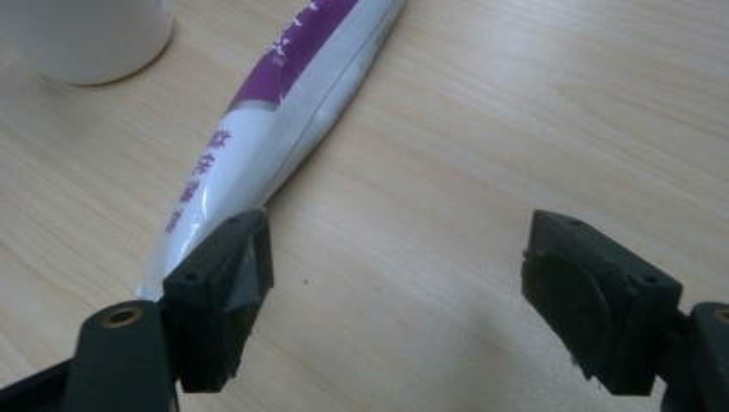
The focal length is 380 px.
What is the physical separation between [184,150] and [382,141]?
85mm

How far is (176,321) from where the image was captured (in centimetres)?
6.4

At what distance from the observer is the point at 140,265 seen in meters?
0.137

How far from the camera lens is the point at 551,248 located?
84 mm

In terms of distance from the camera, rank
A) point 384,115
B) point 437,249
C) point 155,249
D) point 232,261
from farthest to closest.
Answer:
point 384,115, point 437,249, point 155,249, point 232,261

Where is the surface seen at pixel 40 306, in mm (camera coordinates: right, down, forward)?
(-114, 36, 131)

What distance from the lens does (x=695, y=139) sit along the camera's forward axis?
0.508ft

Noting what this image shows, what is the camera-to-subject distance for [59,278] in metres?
0.135

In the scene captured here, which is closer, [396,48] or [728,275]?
[728,275]

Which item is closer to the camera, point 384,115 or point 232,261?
point 232,261

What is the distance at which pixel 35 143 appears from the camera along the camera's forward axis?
16.5 cm

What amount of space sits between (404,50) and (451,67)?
2.5cm

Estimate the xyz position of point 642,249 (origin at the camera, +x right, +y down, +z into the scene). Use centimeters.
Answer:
(10.1, 1.6, 13.4)

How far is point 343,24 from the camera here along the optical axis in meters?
0.157

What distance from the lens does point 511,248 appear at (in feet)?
0.446

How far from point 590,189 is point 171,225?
151mm

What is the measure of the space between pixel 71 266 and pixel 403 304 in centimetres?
12.3

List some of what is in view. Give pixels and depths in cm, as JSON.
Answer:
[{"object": "white toothpaste tube", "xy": [284, 112], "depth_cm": 13.5}]
